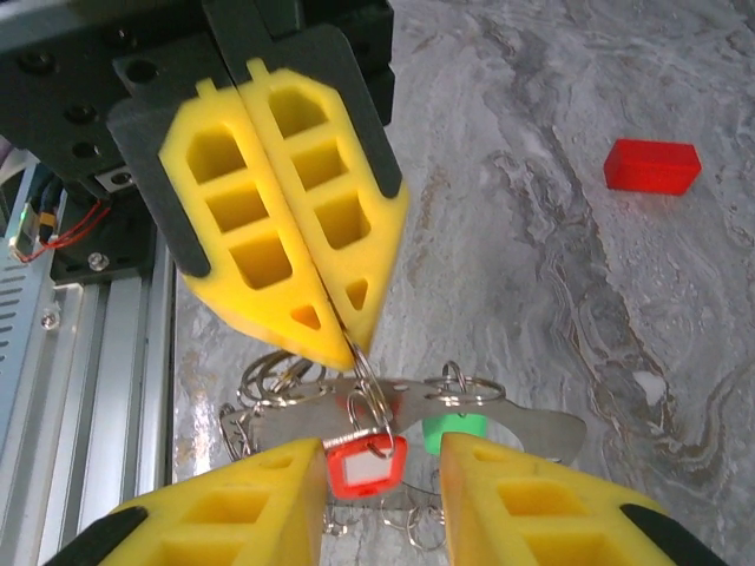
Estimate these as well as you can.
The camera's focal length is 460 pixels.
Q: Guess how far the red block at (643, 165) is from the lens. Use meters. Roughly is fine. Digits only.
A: 0.35
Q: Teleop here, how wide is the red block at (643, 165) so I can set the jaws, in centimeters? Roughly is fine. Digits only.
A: 4
